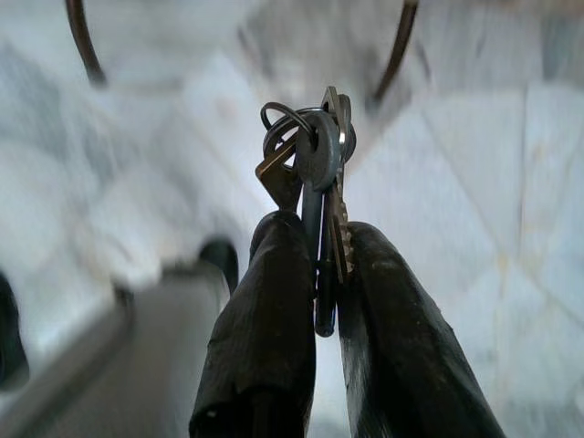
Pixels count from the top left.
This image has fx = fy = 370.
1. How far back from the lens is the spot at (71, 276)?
The z-distance from the camera to the spot at (71, 276) is 59.9 cm.
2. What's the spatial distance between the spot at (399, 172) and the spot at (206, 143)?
The distance of the spot at (399, 172) from the spot at (206, 143) is about 35.0 cm.
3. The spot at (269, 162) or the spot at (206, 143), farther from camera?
Comparing the spot at (269, 162) with the spot at (206, 143), the object at greater depth is the spot at (206, 143).
